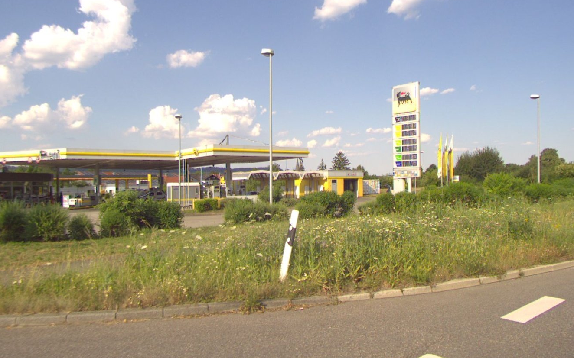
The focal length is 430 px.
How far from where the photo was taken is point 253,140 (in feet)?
152

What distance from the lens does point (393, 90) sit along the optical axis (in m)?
24.2

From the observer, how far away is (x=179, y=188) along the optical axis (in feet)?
141

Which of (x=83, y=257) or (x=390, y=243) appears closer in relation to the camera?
(x=390, y=243)

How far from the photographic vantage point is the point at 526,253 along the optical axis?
7.91 m

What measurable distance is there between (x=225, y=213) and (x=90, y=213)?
6174 mm

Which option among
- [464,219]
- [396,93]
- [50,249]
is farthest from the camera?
[396,93]

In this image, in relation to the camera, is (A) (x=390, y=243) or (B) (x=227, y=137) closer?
(A) (x=390, y=243)

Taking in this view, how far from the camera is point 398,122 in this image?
78.7 ft

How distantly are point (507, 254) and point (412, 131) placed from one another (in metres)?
16.5

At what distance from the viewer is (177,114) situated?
3687cm

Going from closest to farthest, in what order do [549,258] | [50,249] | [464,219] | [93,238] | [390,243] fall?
[390,243] → [549,258] → [50,249] → [464,219] → [93,238]

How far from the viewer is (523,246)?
319 inches

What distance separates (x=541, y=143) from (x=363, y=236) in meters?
30.9

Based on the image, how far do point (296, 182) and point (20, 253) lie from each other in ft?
221

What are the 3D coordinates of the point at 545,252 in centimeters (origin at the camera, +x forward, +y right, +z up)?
(802, 469, -129)

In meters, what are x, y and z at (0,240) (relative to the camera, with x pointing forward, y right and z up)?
(11.31, -7.73, -1.61)

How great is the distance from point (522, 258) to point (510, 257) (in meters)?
0.21

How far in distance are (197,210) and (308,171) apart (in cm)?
3190

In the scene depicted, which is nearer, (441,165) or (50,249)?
(50,249)

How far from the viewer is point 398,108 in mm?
23899

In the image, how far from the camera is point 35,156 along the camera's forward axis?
41135 millimetres

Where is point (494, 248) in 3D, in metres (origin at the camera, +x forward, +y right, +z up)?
(7.85, 3.69, -1.19)
